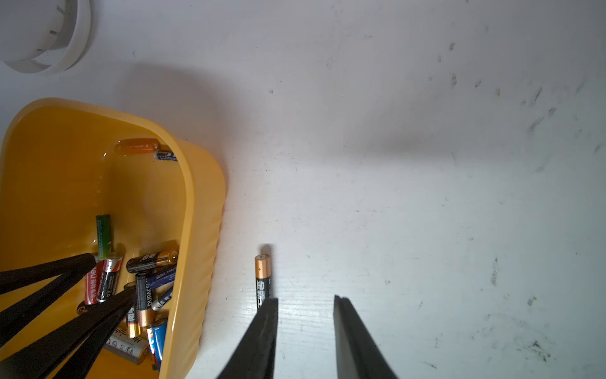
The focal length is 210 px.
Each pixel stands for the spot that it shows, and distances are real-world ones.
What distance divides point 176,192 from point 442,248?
244 mm

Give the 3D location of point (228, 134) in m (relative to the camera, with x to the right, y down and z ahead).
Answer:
(-0.069, -0.047, 0.199)

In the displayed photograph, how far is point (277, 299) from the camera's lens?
0.650 feet

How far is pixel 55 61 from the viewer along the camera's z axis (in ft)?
0.71

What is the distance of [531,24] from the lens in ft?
0.52

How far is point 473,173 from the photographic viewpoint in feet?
0.56

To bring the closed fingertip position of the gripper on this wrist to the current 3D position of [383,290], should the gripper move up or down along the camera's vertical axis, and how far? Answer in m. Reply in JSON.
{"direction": "down", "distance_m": 0.031}

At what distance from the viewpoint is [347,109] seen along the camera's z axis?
0.597 feet

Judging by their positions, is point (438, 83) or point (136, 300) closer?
point (438, 83)

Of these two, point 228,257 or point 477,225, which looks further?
point 228,257

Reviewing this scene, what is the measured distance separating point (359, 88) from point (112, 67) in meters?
0.24

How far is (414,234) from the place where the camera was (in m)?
0.18

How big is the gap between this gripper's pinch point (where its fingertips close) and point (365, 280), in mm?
108

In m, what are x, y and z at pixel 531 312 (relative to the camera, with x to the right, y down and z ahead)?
(0.182, 0.092, 0.167)

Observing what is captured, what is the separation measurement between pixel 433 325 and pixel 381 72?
20.2cm

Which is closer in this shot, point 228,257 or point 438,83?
point 438,83

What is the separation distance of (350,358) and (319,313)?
138 millimetres

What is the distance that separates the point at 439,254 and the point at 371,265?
0.06 m

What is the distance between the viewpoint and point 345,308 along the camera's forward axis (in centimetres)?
8.3

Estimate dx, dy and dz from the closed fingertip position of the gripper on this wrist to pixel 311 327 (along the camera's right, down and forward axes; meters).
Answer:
(0.008, 0.069, 0.099)

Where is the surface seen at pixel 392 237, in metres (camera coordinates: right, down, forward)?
(0.077, 0.039, 0.181)

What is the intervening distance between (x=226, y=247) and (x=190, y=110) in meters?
0.13

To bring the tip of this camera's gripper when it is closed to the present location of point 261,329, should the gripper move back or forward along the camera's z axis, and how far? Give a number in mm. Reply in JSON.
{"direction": "back", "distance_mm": 20}

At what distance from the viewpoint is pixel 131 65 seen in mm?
211

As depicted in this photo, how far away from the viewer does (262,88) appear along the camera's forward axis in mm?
192
